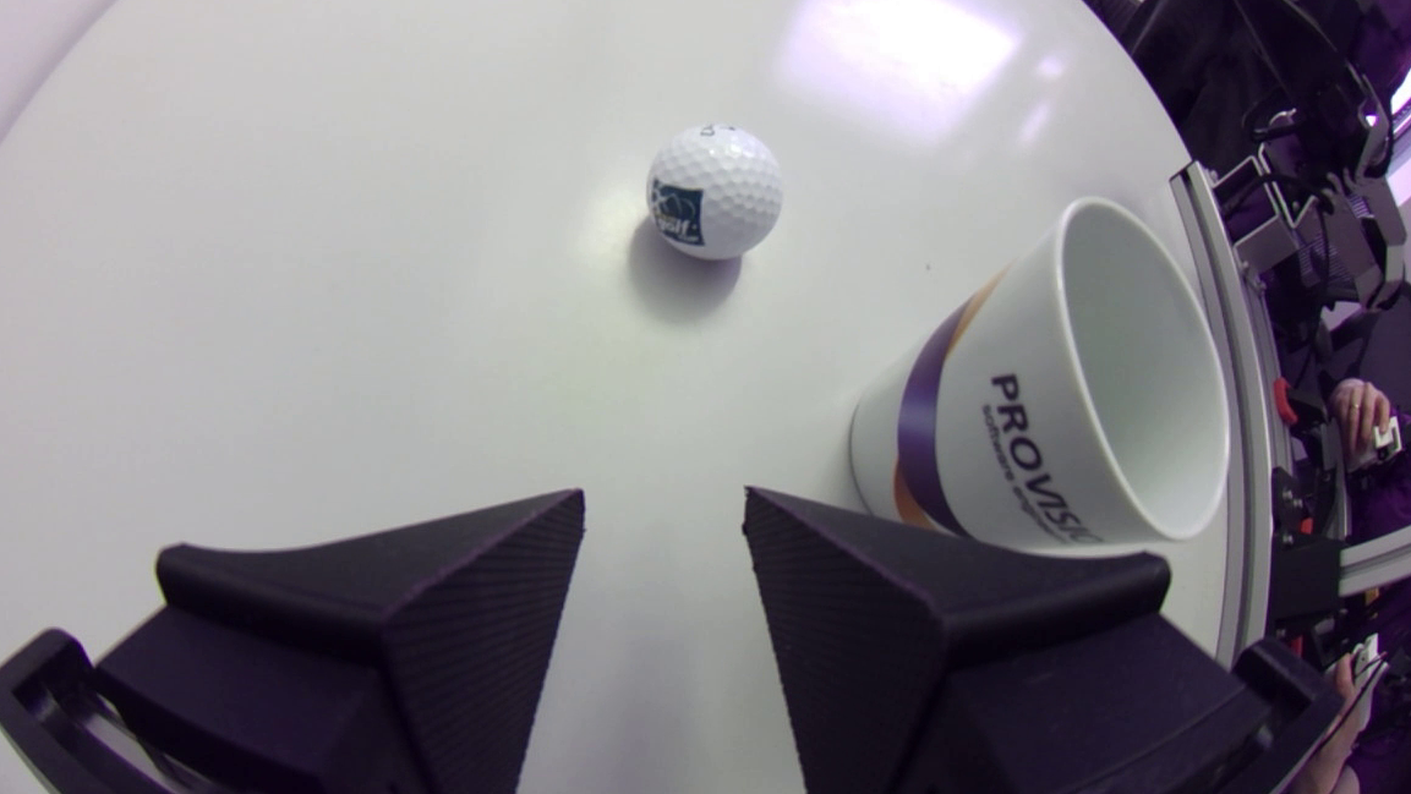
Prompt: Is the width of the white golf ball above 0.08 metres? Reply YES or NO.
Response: NO

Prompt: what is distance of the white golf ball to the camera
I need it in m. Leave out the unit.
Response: 0.149

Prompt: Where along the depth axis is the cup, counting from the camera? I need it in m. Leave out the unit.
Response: 0.088

